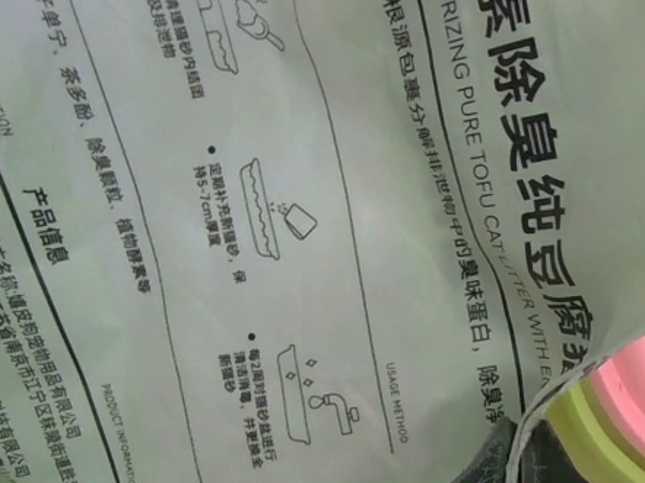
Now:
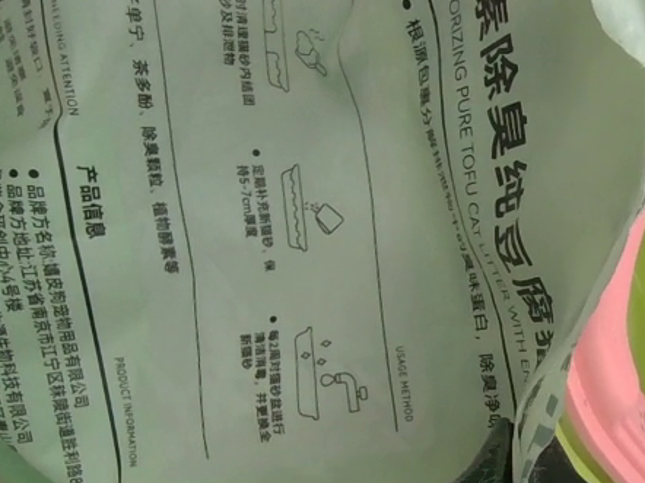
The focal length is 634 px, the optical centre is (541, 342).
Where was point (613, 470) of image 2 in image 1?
out of view
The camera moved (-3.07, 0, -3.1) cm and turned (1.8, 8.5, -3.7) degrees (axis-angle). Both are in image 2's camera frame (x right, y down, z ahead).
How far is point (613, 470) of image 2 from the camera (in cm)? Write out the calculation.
Same point in image 1: out of view, so can't triangulate
Depth by eye ~ 33.3 cm
